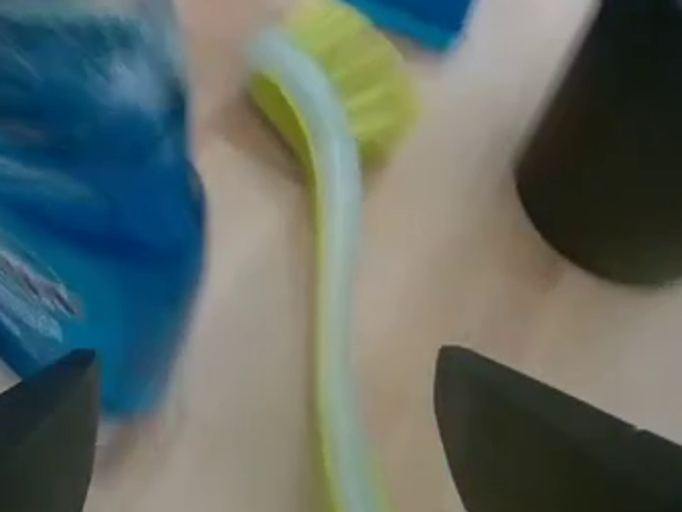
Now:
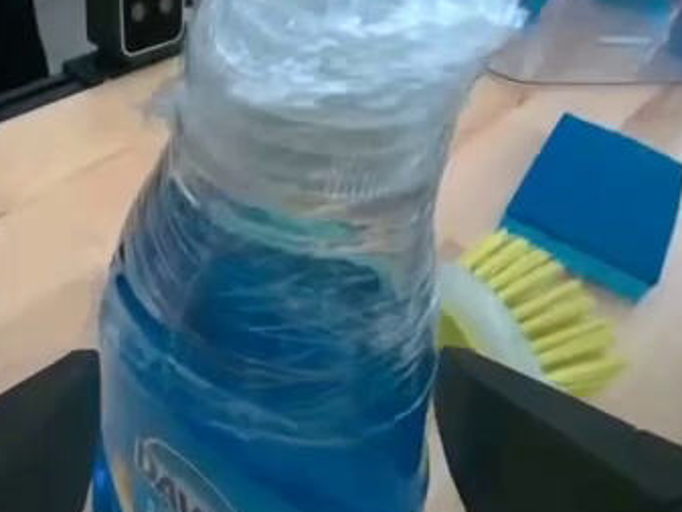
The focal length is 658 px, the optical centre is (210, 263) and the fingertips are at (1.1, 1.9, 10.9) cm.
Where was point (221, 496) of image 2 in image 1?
[35, 256]
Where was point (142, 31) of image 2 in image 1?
out of view
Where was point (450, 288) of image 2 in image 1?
[267, 50]
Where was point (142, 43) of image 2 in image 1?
out of view
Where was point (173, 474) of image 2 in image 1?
[0, 248]
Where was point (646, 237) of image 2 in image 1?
out of view
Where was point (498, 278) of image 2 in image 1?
[313, 39]
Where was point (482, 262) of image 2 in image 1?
[299, 26]
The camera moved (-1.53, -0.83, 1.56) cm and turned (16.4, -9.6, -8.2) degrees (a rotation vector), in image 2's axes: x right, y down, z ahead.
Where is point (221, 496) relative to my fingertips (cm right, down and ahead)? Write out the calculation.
In image 1: (35, 256)
Lens distortion: small
With the camera's turn undone = (35, 256) rotated by (-16.4, 9.6, 8.2) degrees = (135, 429)
Parallax in x = 135 − 221 = -86 px
Pixels from centre = 135 − 210 = -75 px
Depth = (focal length × move right − pixels from centre × move ahead) ÷ parallax = (658 × (-1.53) − (-75) × 1.56) ÷ (-86) = (-1006.74 − (-117)) ÷ (-86) = -889.74 ÷ (-86) = 10.3 cm
Right of the camera = (x − centre x) × depth ÷ focal length = (221 − 210) × 10.3 ÷ 658 = 0.2 cm
Down from the camera = (y − centre y) × depth ÷ focal length = (496 − 263) × 10.3 ÷ 658 = 3.6 cm
From the fingertips = (right, down, depth) − fingertips = (0.2, 3.6, 10.3) − (1.1, 1.9, 10.9) = (-0.9, 1.7, -0.6) cm
Between the fingers? maybe
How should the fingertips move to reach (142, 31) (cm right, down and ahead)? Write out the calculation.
In image 1: out of view, so can't triangulate
Depth by eye ≈ 33.5 cm
Right of the camera = (x − centre x) × depth ÷ focal length = (142 − 210) × 33.5 ÷ 658 = -3.5 cm
Down from the camera = (y − centre y) × depth ÷ focal length = (31 − 263) × 33.5 ÷ 658 = -11.8 cm
From the fingertips = (right, down, depth) − fingertips = (-3.5, -11.8, 33.5) − (1.1, 1.9, 10.9) = (-4.6, -13.7, 22.6) cm
Between the fingers? no
